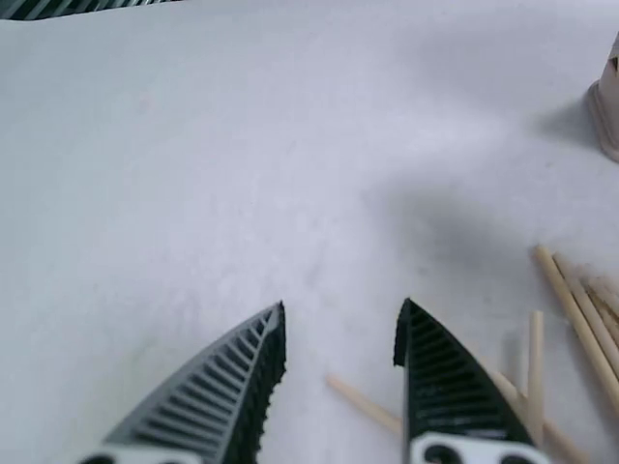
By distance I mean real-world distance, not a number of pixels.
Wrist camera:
Operator: Let me check the distance from the spot at <477, 295> to the spot at <326, 318>. No need to be exact. Don't use digits.
Robot: seven centimetres
Operator: Camera distance of the spot at <477, 295>? No need to be exact. Don't use digits.
Robot: nineteen centimetres
Operator: What is the Euclidean distance between the spot at <545, 96> and the spot at <172, 325>? No need to be exact. Don't use digits.
Robot: twenty-three centimetres
Operator: Can you tell how far the spot at <545, 96> is from the camera? No need to be exact. Don't use digits.
Robot: twenty-four centimetres
